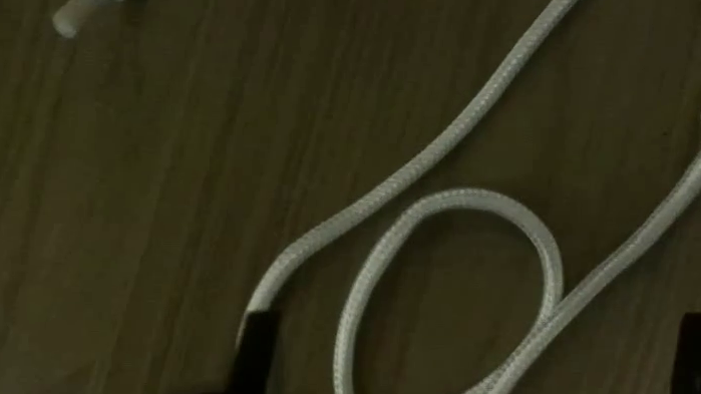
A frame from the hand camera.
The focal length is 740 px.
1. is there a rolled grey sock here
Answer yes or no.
no
